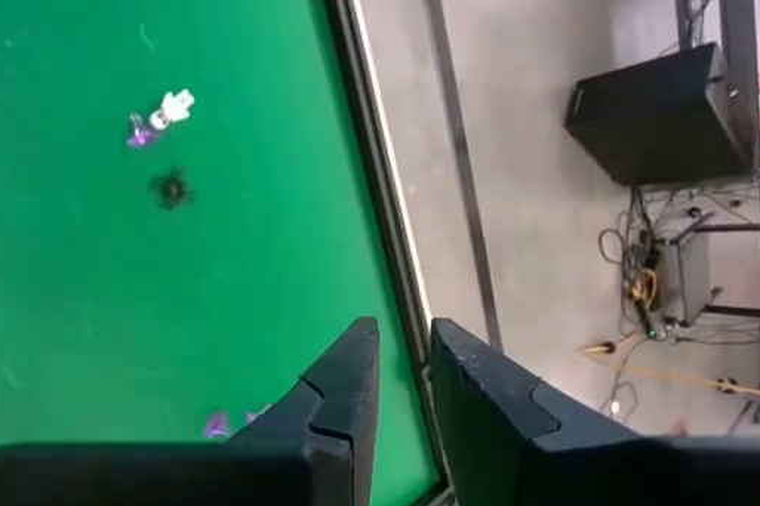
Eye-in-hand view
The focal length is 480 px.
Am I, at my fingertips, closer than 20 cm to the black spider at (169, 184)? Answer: no
